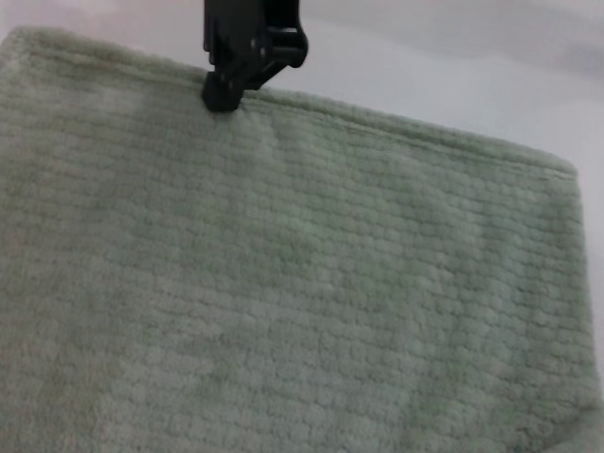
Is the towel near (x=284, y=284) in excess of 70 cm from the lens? Nope
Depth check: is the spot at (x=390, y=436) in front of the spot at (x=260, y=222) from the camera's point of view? Yep
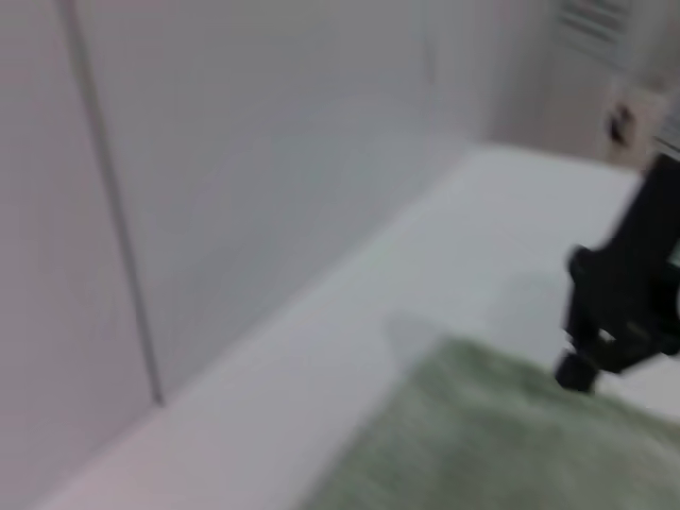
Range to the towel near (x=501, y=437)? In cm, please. 40.6 cm
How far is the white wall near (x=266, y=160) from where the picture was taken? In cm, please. 46.7 cm
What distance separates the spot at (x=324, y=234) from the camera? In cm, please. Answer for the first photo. 31.4 cm
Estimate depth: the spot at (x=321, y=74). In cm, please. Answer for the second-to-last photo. 39.0 cm
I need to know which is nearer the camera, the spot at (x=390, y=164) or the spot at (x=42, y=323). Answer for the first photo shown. The spot at (x=42, y=323)
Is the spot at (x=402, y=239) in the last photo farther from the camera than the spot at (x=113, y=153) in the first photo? Yep
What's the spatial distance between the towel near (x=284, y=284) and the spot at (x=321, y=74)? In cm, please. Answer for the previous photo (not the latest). 16.6 cm
